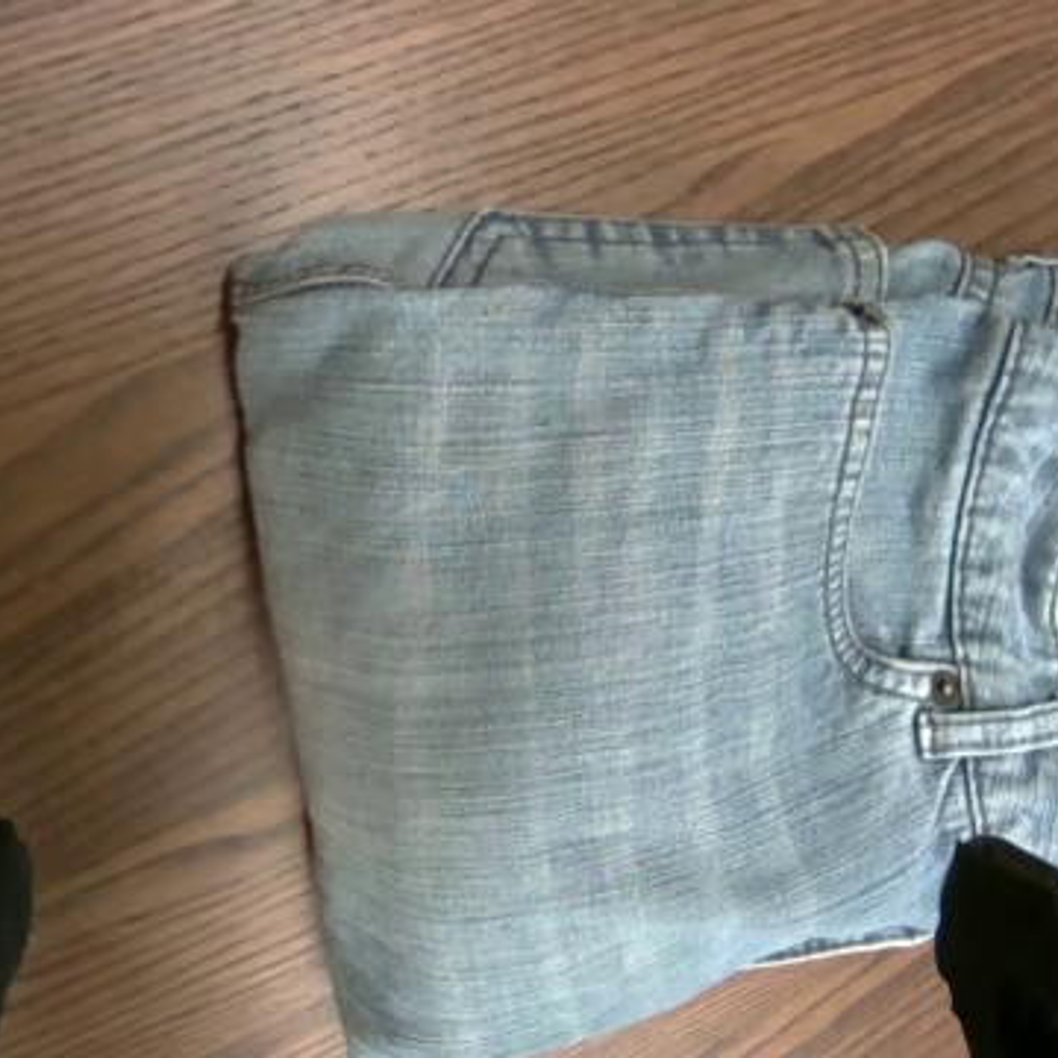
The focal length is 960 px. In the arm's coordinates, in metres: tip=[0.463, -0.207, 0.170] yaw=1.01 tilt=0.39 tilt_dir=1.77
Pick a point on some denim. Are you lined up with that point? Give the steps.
Denim: at (686, 468)
Going straight down, the gripper lands at: (317, 558)
Gap right in the picture ~ 0.087 m
Gap up in the picture ~ 0.023 m
Picture right, in the arm's axes = (cos(yaw), sin(yaw)) = (cos(1.01), sin(1.01)) = (0.532, 0.847)
Picture up, in the arm's axes = (-sin(yaw), cos(yaw)) = (-0.847, 0.532)
Move = gap right * picture right + gap up * picture up = 0.087 * (0.532, 0.847) + 0.023 * (-0.847, 0.532) = (0.027, 0.086) m
Target = tip + move = (0.463, -0.207) + (0.027, 0.086) = (0.490, -0.121) m
Length of the move = sqrt(0.027**2 + 0.086**2) = 0.090 m
Lined up (within 0.02 m)? 0.090 >= 0.02, so no
